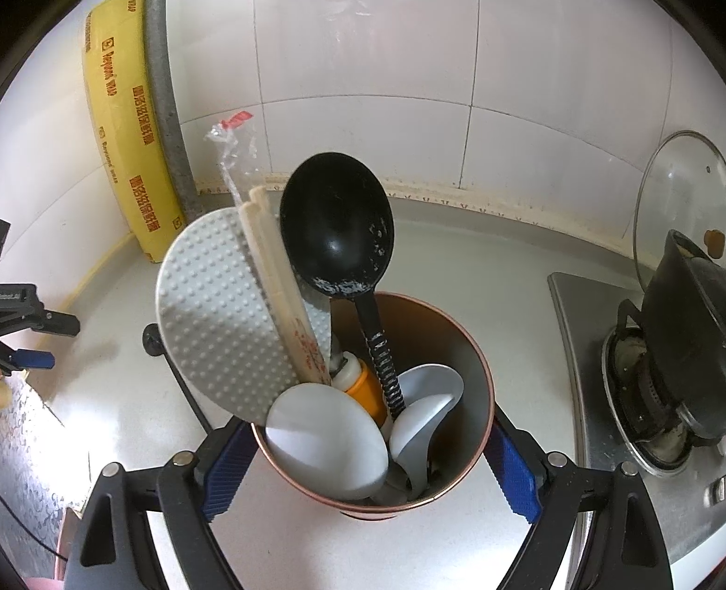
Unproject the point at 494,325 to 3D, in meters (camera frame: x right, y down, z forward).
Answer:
(0.137, 0.030, 0.278)

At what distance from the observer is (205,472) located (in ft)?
0.206

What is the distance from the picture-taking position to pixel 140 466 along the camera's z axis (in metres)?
0.178

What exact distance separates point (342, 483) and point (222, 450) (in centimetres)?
4.1

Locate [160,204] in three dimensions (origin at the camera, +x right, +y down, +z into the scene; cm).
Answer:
(-31.3, -14.7, 35.3)

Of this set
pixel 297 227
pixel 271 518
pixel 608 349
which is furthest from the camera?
pixel 608 349

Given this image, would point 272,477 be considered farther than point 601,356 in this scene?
No

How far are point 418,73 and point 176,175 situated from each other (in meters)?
0.388

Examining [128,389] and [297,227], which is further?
[128,389]

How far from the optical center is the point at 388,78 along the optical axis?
31.8 cm

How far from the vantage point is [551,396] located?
0.720 feet

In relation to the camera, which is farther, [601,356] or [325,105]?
[325,105]

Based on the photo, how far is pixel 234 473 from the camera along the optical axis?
7.8cm

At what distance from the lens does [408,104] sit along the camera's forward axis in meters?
0.344

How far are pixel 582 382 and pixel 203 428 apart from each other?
0.371m

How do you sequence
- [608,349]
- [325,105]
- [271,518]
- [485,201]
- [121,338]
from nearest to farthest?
[271,518] < [608,349] < [121,338] < [325,105] < [485,201]

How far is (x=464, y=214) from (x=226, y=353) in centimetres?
41.7

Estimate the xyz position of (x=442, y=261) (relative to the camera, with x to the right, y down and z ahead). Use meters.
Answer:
(0.098, -0.041, 0.344)

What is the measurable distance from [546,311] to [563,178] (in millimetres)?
255

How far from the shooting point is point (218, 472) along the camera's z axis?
6.8 cm

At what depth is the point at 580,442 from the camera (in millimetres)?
183

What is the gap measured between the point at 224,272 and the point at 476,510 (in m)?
0.227

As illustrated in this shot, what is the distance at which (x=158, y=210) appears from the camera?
1.160 ft
